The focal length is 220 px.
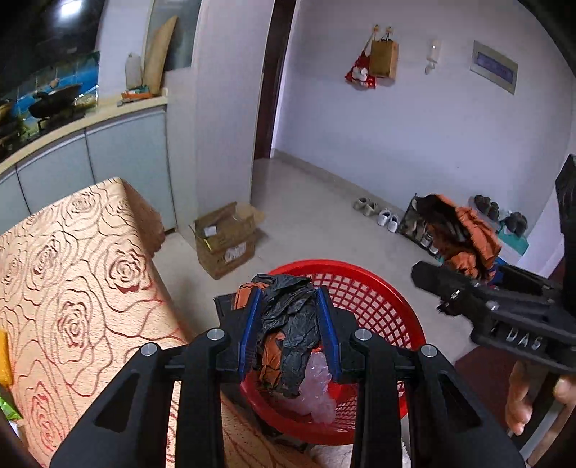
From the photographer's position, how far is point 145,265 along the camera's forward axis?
0.685ft

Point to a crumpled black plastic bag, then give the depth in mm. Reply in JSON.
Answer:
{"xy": [288, 324], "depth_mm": 107}

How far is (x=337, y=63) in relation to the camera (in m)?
1.416

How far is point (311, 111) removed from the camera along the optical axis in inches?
71.78

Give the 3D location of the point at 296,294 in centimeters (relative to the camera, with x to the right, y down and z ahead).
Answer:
(0.4, 2.9, 11.6)

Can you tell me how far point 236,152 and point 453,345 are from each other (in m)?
1.503

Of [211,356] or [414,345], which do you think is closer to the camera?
[211,356]

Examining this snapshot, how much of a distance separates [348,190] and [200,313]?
1.605 metres

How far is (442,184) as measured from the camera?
4.466 feet

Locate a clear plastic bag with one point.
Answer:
(317, 388)

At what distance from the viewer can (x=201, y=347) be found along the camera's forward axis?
6.7 cm

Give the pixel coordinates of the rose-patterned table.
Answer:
(72, 273)

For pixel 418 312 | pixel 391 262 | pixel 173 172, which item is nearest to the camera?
pixel 173 172

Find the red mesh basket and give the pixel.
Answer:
(374, 288)

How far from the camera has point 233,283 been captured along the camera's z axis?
40.50 inches

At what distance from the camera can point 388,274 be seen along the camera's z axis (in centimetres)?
122.2

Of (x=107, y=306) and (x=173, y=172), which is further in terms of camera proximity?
(x=173, y=172)

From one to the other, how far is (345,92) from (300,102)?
1.601ft

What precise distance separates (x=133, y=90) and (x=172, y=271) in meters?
1.096

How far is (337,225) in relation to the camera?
4.961 feet

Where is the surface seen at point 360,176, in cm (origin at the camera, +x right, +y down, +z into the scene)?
(63.9, -55.1, 183.7)

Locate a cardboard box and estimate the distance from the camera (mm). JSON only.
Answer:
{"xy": [225, 239], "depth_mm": 935}
